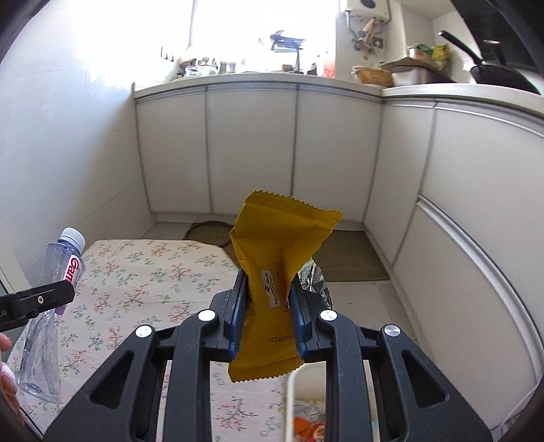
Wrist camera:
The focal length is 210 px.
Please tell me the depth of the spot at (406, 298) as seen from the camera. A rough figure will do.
63 cm
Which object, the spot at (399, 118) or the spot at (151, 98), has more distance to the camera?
The spot at (151, 98)
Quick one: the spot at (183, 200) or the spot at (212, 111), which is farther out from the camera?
The spot at (183, 200)
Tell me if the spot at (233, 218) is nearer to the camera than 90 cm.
No
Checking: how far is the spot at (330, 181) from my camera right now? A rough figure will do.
95 cm
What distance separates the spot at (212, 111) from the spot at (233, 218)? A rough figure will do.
56 cm
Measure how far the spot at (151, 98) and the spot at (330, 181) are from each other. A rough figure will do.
98 cm
